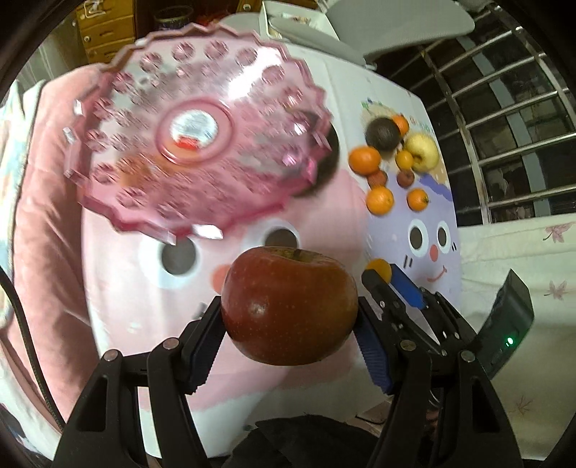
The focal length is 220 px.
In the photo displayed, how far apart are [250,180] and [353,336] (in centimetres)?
23.8

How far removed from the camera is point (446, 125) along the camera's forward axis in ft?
1.556

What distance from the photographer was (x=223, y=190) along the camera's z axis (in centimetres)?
20.2

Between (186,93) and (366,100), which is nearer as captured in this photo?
(186,93)

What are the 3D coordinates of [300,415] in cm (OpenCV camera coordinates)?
(1.9, 23.9, 24.2)

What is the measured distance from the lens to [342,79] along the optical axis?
31.8 cm

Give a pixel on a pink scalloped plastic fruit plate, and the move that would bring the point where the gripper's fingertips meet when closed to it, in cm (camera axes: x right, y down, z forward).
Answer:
[201, 144], offset (-9.8, -14.9, 9.2)

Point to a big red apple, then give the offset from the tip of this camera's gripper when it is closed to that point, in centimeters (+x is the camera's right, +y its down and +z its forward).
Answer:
(288, 306), offset (0.1, -1.3, -5.3)

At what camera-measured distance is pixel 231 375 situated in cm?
21.8

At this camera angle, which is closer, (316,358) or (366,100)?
(316,358)

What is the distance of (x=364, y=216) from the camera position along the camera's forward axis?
299mm

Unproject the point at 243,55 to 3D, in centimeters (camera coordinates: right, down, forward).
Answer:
(-5.6, -24.4, 20.5)

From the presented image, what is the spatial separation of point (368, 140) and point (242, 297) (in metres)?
0.318

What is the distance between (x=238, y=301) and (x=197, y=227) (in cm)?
9.3

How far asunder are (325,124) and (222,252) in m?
0.174

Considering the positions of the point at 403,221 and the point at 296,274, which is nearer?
the point at 296,274

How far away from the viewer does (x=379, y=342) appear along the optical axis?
0.077 meters

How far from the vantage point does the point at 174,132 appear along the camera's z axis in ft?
0.691

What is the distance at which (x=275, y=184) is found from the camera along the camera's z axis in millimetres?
196
